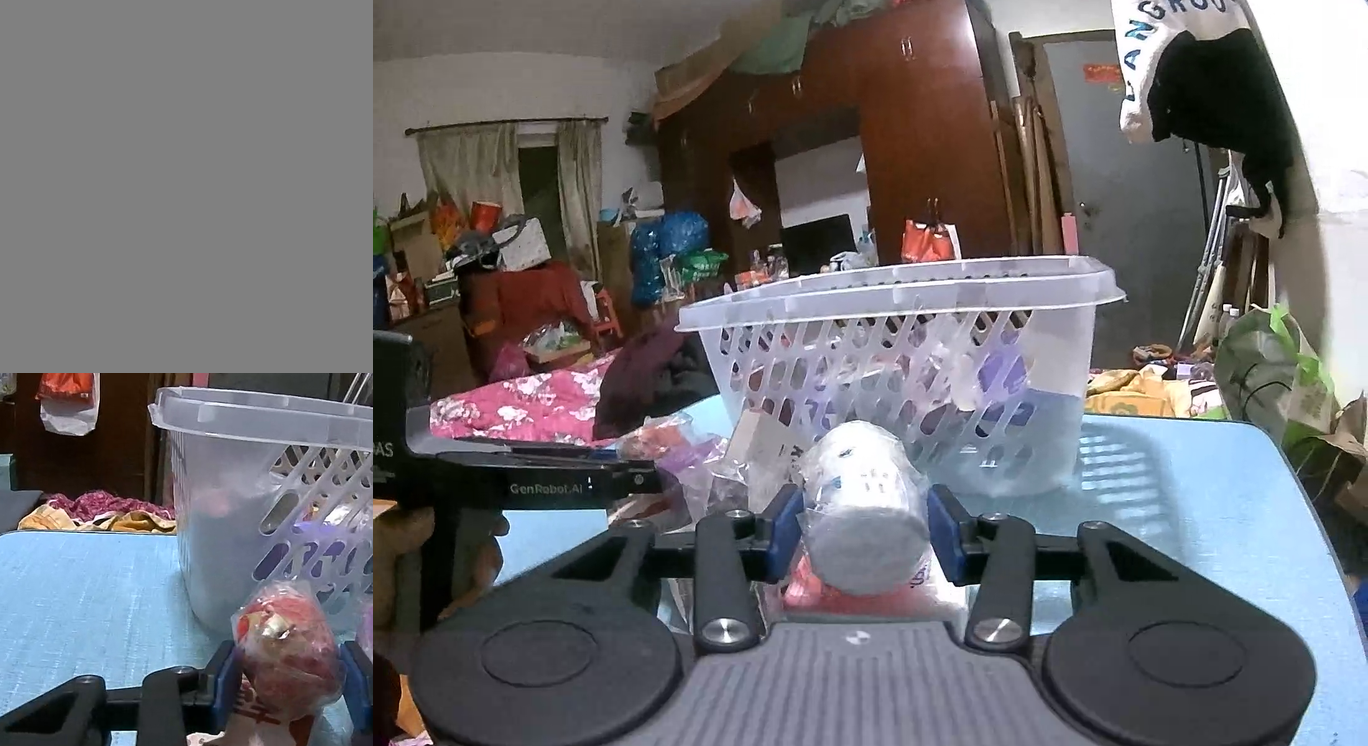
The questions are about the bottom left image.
The blue table at (59, 595) is how far from the camera? Answer in m. Roughly is fine.
=> roughly 0.28 metres
What's the distance from my viewpoint to the surface at (110, 476)? Answer in m. Roughly is fine.
=> roughly 2.33 metres
Of the two, the surface at (105, 377) and the surface at (157, 514), which one is farther back?
=> the surface at (105, 377)
